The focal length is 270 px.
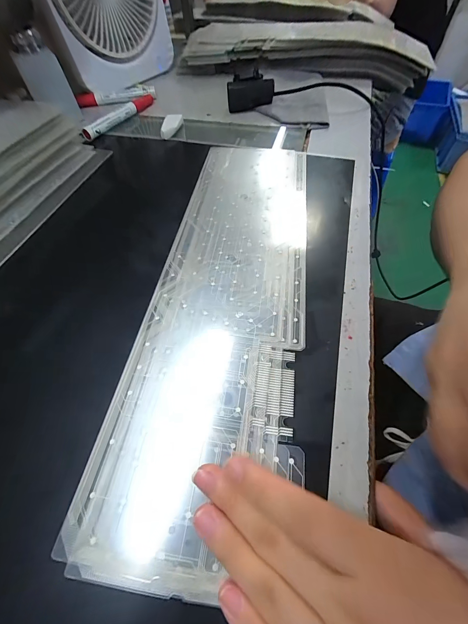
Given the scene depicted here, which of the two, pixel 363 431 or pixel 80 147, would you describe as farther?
pixel 80 147

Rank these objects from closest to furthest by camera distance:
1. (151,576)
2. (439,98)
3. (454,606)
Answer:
(454,606), (151,576), (439,98)

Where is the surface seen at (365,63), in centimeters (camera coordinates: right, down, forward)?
(23.0, -43.6, 46.6)

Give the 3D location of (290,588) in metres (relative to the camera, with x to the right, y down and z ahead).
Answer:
(0.025, 0.121, 0.117)

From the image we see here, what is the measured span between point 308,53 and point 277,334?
0.54 meters

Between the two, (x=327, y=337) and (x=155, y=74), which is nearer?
(x=327, y=337)

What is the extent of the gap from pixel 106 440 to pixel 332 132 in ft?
1.47

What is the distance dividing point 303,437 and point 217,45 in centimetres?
63.3

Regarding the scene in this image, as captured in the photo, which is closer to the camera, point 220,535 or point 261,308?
point 220,535

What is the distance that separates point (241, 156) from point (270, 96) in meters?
0.16

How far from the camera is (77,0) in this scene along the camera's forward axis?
16.56 inches

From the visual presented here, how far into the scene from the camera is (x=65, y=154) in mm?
322

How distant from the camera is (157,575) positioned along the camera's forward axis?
13.2 cm

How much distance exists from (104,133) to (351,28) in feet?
1.69

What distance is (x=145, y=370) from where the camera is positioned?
19.1cm

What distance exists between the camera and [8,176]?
0.28m

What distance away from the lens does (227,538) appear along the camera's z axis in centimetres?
13.2

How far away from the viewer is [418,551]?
12.1cm

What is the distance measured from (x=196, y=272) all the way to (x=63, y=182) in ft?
0.70

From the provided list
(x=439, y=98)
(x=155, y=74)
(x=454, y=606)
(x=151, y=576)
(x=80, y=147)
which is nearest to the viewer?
(x=454, y=606)

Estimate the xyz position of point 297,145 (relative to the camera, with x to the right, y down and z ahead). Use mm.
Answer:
(86, -224, 357)

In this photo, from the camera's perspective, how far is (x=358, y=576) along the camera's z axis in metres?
0.11

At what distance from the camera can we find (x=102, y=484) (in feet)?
0.51
